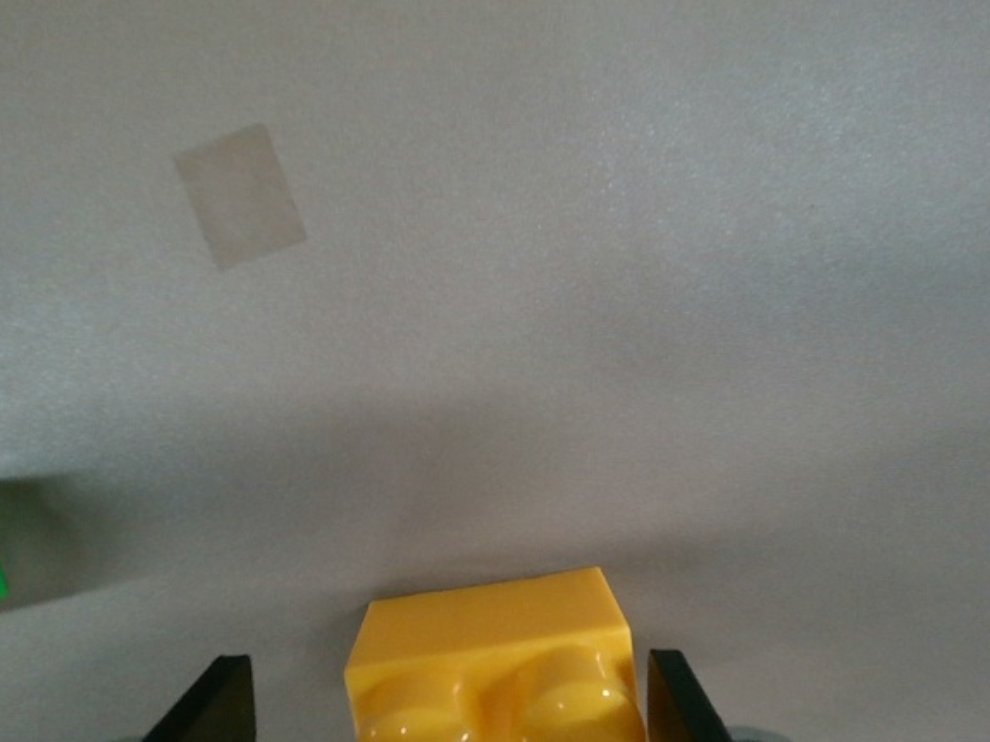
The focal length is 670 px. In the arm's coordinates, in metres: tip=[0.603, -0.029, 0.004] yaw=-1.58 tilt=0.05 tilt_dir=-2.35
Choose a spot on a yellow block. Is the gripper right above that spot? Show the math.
Yellow block: pixel (493, 684)
Spot straight below the gripper: (454, 666)
Gap right in the picture ≈ 0.010 m
Gap up in the picture ≈ 0.006 m, after correcting for the viewing angle (in raw pixels, the point is below the landing spot)
Picture right, in the arm's axes = (cos(yaw), sin(yaw)) = (cos(-1.58), sin(-1.58)) = (-0.009, -1.000)
Picture up, in the arm's axes = (-sin(yaw), cos(yaw)) = (1.000, -0.009)
Move = gap right · picture right + gap up · picture up = 0.010 · (-0.009, -1.000) + 0.006 · (1.000, -0.009) = (0.006, -0.010) m
New position = tip + move = (0.603, -0.029) + (0.006, -0.010) = (0.609, -0.039) m
Distance to move = √(0.006² + (-0.010)²) = 0.012 m
Lined up (within 0.02 m)? 0.012 < 0.02, so yes
